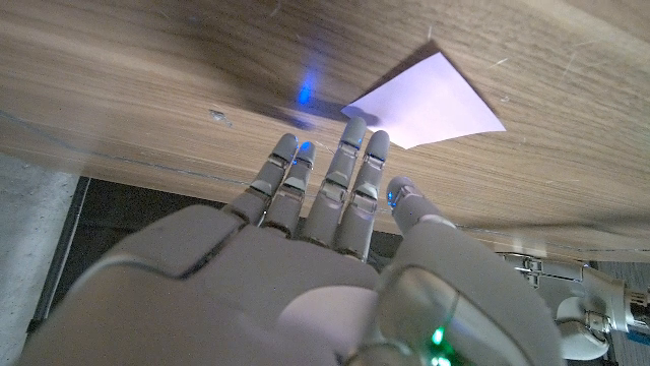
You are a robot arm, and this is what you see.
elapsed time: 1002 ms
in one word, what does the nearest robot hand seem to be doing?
reaching
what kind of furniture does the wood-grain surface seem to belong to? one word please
table
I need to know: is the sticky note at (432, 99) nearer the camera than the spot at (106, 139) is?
yes
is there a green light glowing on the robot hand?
yes, there is
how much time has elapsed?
1002 ms have elapsed.
